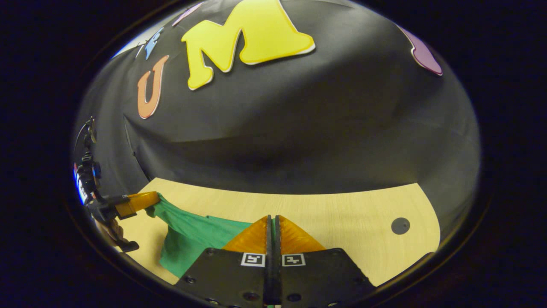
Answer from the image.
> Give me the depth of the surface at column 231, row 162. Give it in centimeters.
37.7
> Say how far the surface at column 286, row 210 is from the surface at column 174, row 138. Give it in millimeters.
449
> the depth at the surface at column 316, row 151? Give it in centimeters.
28.3
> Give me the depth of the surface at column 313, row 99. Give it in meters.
0.218
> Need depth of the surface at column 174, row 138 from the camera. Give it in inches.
15.3
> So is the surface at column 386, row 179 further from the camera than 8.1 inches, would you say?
Yep.
